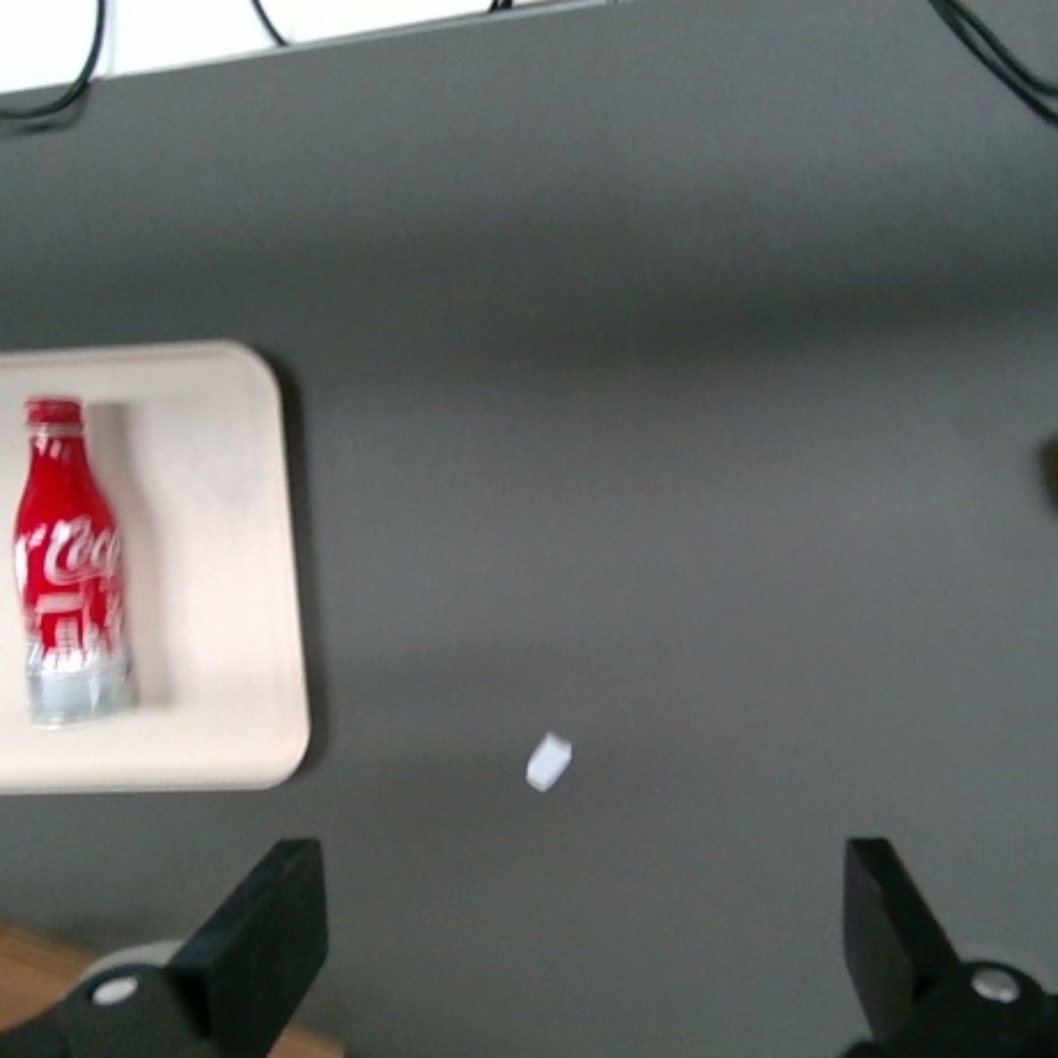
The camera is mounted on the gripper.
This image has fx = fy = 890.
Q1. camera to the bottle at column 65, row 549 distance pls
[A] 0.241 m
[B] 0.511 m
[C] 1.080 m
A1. [B]

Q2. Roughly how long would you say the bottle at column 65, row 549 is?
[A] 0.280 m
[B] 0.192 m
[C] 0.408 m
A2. [B]

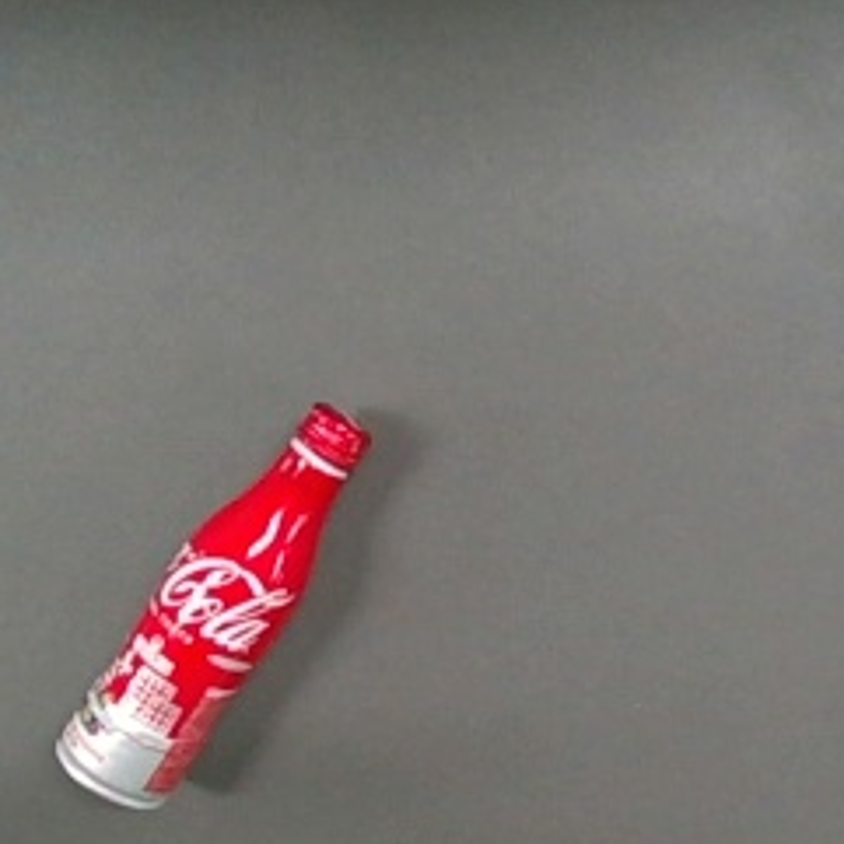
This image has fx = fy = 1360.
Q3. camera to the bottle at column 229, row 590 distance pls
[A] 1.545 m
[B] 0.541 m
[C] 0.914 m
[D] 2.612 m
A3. [B]

